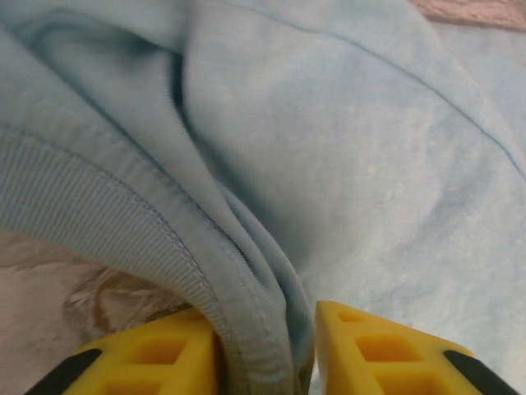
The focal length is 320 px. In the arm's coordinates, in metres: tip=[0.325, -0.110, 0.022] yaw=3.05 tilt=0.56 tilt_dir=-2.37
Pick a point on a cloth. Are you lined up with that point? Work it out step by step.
Cloth: at (231, 151)
Spot straight below the gripper: (271, 319)
Error right in the image ≈ -0.014 m
Error up in the image ≈ 0.046 m
Image right, in the arm's axes = (cos(yaw), sin(yaw)) = (cos(3.05), sin(3.05)) = (-0.996, 0.091)
Image up, in the arm's axes = (-sin(yaw), cos(yaw)) = (-0.091, -0.996)
Move = error right × image right + error up × image up = -0.014 × (-0.996, 0.091) + 0.046 × (-0.091, -0.996) = (0.010, -0.047) m
Target = tip + move = (0.325, -0.110) + (0.010, -0.047) = (0.335, -0.157) m
Distance to move = √(0.010² + (-0.047)²) = 0.048 m
Lined up (within 0.02 m)? 0.048 ≥ 0.02, so no
